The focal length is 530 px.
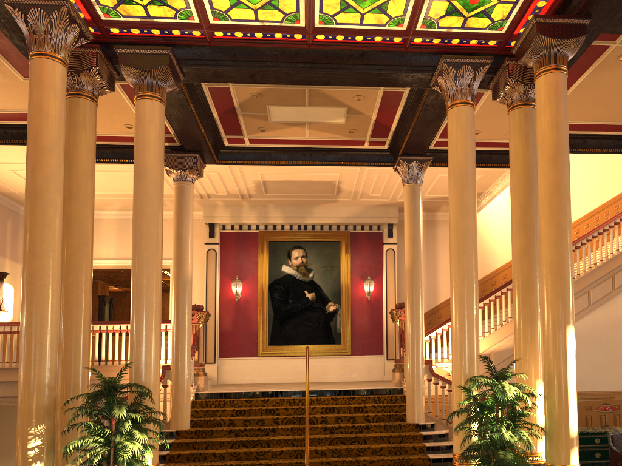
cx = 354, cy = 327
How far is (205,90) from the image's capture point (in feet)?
25.8

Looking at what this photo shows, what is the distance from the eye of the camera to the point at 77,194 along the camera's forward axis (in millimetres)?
6284

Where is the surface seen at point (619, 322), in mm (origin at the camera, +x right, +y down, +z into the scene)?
(5845, -98, 11550)

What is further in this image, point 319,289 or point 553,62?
point 319,289

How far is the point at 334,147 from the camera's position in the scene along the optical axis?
1008cm

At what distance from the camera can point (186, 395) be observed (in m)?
9.38

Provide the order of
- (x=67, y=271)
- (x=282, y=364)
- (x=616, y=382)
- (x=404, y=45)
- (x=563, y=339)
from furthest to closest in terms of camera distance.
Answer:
(x=282, y=364) > (x=616, y=382) > (x=404, y=45) > (x=67, y=271) > (x=563, y=339)

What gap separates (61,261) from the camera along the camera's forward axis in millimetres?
5630

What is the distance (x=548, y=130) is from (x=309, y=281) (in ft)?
30.5

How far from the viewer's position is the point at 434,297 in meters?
15.1

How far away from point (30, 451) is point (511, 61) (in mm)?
7057

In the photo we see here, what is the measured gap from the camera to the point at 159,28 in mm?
6348

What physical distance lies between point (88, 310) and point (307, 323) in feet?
27.5

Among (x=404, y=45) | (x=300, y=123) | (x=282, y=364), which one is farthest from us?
(x=282, y=364)

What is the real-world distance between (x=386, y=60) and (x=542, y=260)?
339cm

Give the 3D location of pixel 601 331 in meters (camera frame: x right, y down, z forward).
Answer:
(5.43, 0.10, 11.50)

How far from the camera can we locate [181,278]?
9.45m

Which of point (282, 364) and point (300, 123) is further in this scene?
point (282, 364)

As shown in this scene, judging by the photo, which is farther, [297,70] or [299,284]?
[299,284]

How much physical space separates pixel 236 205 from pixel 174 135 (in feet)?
15.5

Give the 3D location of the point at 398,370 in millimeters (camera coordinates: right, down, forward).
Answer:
(954, 898, 10906)

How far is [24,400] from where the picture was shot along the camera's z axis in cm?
530

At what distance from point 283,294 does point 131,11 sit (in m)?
8.86
